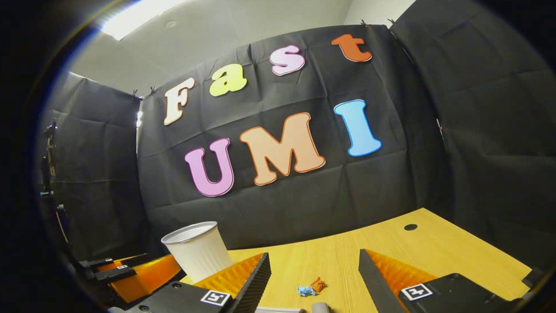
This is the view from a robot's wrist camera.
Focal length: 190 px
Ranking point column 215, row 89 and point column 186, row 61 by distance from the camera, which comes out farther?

Point column 186, row 61

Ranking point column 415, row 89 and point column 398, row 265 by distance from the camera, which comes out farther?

Point column 415, row 89

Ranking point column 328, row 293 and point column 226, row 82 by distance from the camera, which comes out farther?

Point column 226, row 82

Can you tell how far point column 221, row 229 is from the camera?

Approx. 0.960 m

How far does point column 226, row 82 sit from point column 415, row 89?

Approx. 1.160 m

